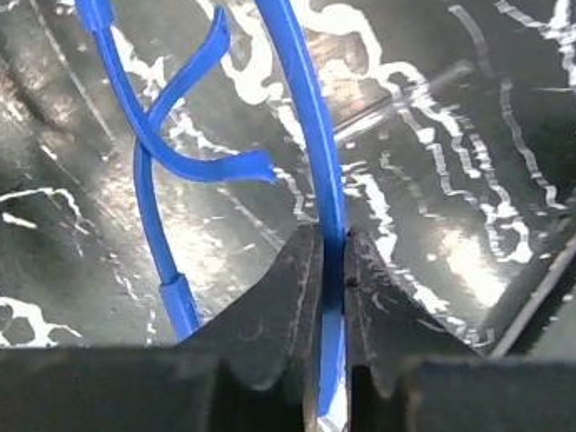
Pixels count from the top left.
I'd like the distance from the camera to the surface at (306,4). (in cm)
25.9 cm
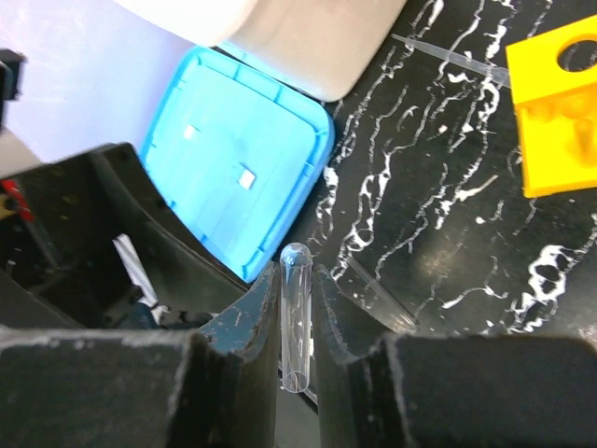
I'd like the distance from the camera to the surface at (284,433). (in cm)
38.2 cm
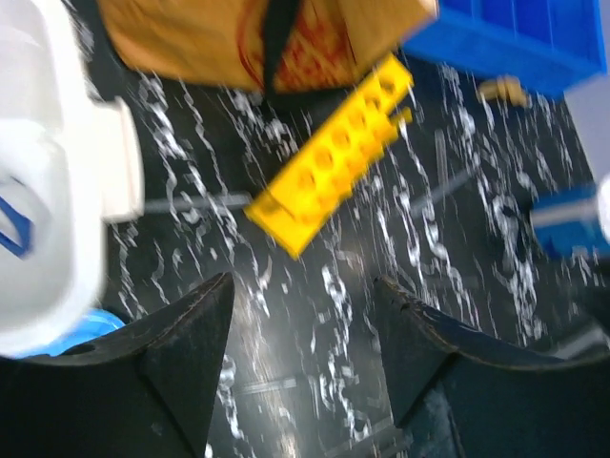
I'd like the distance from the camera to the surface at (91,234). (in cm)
21.4 cm
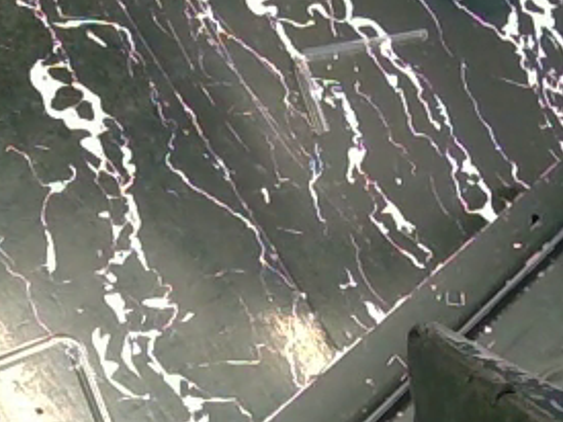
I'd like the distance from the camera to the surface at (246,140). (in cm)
41.3 cm
